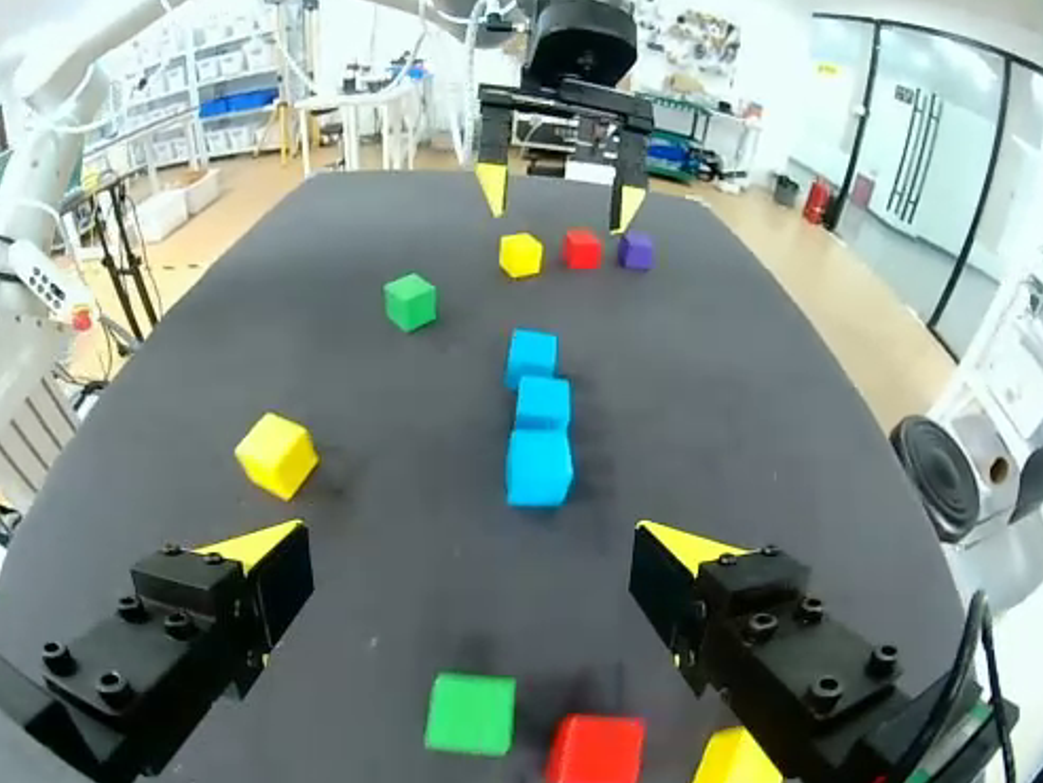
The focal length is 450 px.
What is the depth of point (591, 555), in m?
0.213
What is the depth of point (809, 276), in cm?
235.7
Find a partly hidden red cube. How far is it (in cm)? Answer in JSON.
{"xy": [597, 748], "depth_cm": 11.5}
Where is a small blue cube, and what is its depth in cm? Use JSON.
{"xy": [538, 451], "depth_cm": 22.8}
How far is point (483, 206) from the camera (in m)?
0.565
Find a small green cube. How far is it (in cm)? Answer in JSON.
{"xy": [470, 714], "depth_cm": 12.7}
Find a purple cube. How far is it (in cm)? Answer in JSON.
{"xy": [635, 244], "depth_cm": 44.1}
